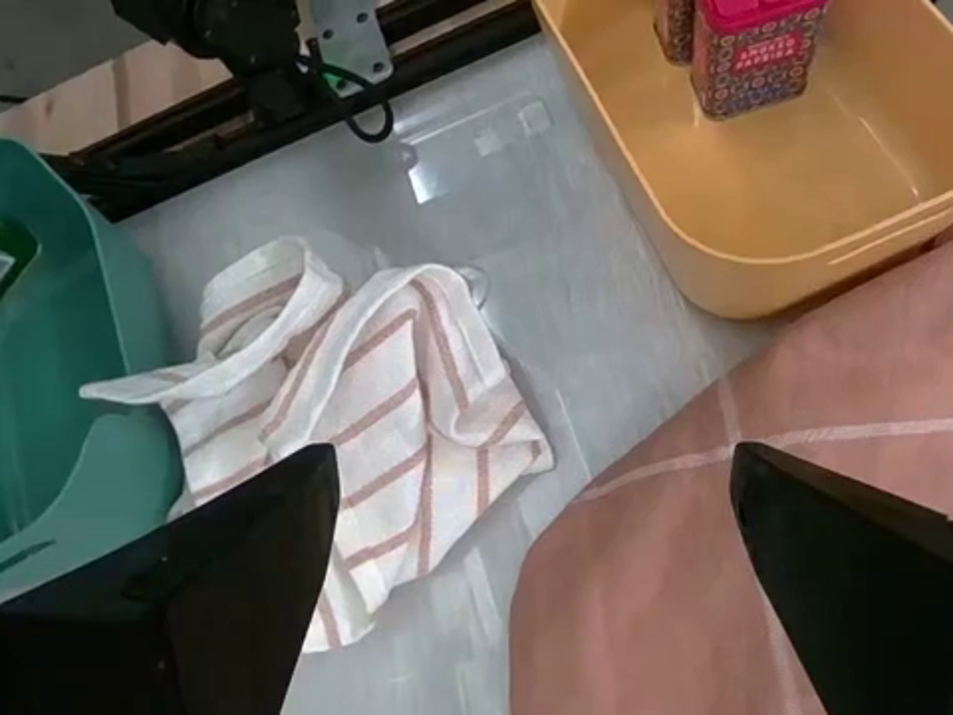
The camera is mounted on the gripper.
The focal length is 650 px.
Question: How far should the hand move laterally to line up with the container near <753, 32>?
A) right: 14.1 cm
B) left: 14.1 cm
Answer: A)

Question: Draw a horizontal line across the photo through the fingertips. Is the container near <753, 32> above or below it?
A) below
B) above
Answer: B)

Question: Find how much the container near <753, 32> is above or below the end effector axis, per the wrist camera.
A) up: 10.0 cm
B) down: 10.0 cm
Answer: A)

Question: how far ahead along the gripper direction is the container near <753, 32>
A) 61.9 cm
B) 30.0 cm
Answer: B)

